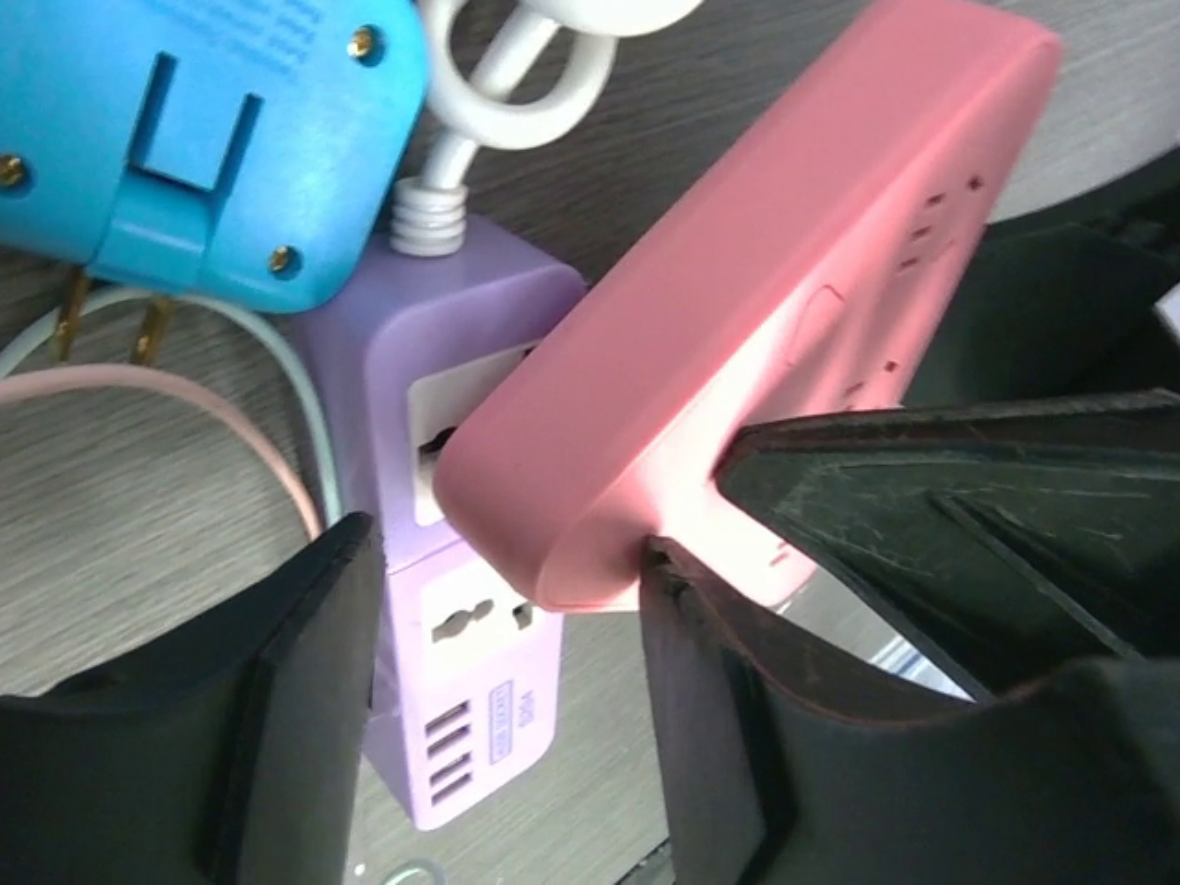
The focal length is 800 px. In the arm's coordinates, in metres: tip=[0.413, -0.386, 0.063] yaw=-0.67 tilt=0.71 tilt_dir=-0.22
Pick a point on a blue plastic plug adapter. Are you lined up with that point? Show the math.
Blue plastic plug adapter: at (153, 139)
Spot straight below the gripper: (508, 542)
Offset right in the picture ≈ -0.039 m
Offset up in the picture ≈ 0.073 m
Picture right, in the arm's axes = (cos(yaw), sin(yaw)) = (cos(-0.67), sin(-0.67)) = (0.784, -0.621)
Picture up, in the arm's axes = (-sin(yaw), cos(yaw)) = (0.621, 0.784)
Move = offset right · picture right + offset up · picture up = -0.039 · (0.784, -0.621) + 0.073 · (0.621, 0.784) = (0.015, 0.081) m
New position = tip + move = (0.413, -0.386) + (0.015, 0.081) = (0.428, -0.305) m
Distance to move = √(0.015² + 0.081²) = 0.082 m
Lined up (within 0.02 m)? 0.082 ≥ 0.02, so no
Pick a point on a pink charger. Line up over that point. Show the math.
Pink charger: at (762, 314)
Spot straight below the gripper: (508, 542)
Offset right in the picture ≈ 0.034 m
Offset up in the picture ≈ 0.045 m
Picture right, in the arm's axes = (cos(yaw), sin(yaw)) = (cos(-0.67), sin(-0.67)) = (0.784, -0.621)
Picture up, in the arm's axes = (-sin(yaw), cos(yaw)) = (0.621, 0.784)
Move = offset right · picture right + offset up · picture up = 0.034 · (0.784, -0.621) + 0.045 · (0.621, 0.784) = (0.055, 0.014) m
New position = tip + move = (0.413, -0.386) + (0.055, 0.014) = (0.468, -0.372) m
Distance to move = √(0.055² + 0.014²) = 0.057 m
Lined up already (within 0.02 m)? 0.057 ≥ 0.02, so no
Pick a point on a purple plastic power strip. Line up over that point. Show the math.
Purple plastic power strip: at (430, 323)
Spot straight below the gripper: (508, 542)
Offset right in the picture ≈ -0.005 m
Offset up in the picture ≈ 0.040 m
Picture right, in the arm's axes = (cos(yaw), sin(yaw)) = (cos(-0.67), sin(-0.67)) = (0.784, -0.621)
Picture up, in the arm's axes = (-sin(yaw), cos(yaw)) = (0.621, 0.784)
Move = offset right · picture right + offset up · picture up = -0.005 · (0.784, -0.621) + 0.040 · (0.621, 0.784) = (0.021, 0.034) m
New position = tip + move = (0.413, -0.386) + (0.021, 0.034) = (0.434, -0.352) m
Distance to move = √(0.021² + 0.034²) = 0.040 m
Lined up already (within 0.02 m)? 0.040 ≥ 0.02, so no
